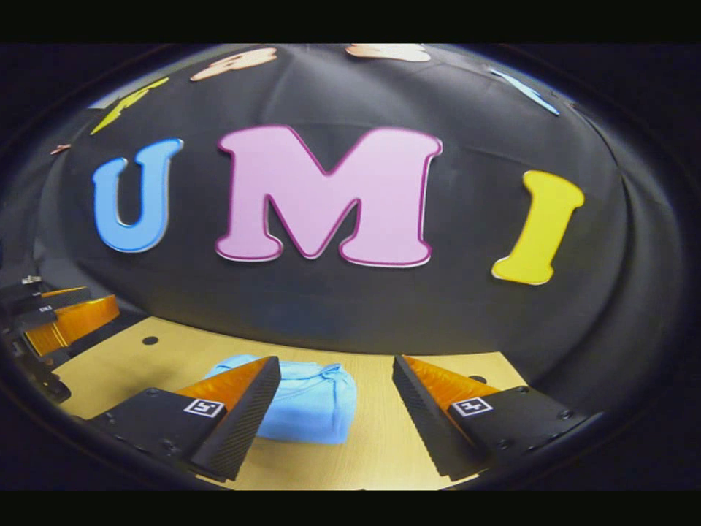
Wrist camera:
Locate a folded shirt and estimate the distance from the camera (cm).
(312, 405), 36.8 cm
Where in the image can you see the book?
Not in view.
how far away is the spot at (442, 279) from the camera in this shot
About 41.9 cm.
